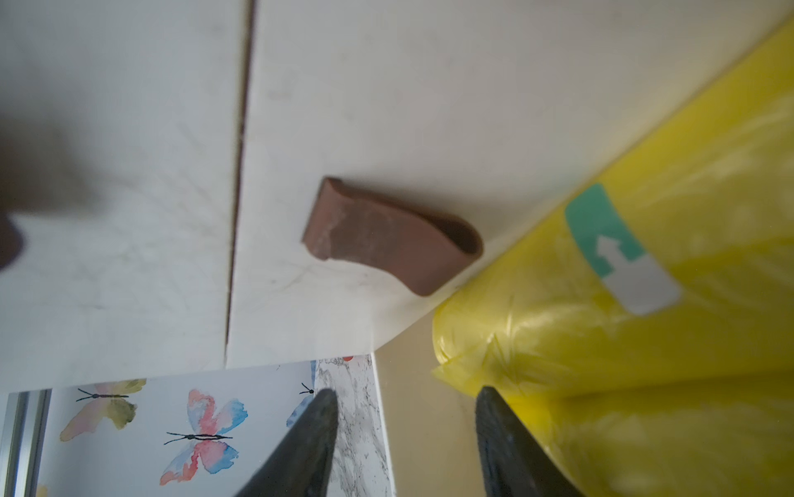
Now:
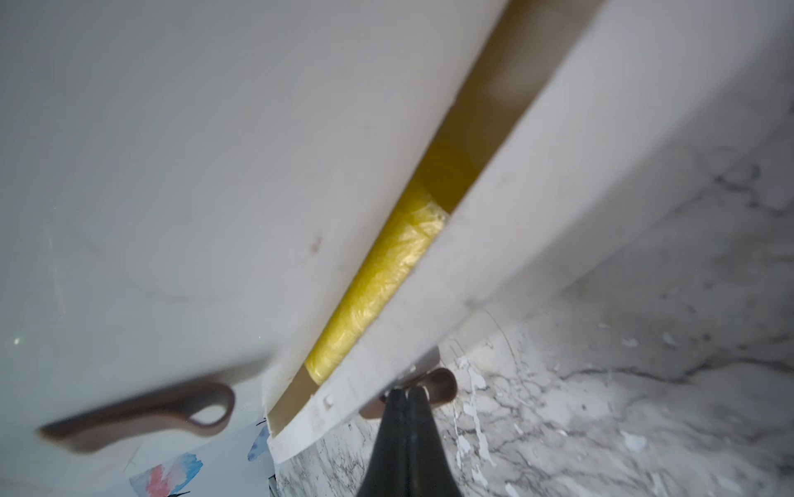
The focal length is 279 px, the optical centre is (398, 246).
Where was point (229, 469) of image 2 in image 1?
[268, 428]
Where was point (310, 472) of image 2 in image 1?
[358, 448]
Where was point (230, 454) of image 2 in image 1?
[272, 414]
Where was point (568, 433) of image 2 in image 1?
out of view
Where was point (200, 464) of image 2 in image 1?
[245, 414]
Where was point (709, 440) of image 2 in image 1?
out of view
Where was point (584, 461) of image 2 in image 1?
out of view
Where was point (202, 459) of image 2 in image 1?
[248, 410]
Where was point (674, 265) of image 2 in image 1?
out of view
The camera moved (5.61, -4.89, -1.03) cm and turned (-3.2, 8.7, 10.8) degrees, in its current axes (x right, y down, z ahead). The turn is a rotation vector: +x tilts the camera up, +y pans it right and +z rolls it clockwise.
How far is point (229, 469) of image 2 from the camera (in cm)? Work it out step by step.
Match in image 1: (268, 428)
Lens distortion: small, but non-square pixels can throw off triangulation
Depth ≈ 54.7 cm
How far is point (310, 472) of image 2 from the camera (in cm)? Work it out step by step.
Match in image 1: (358, 448)
Lens distortion: small, but non-square pixels can throw off triangulation
Depth ≈ 36.7 cm
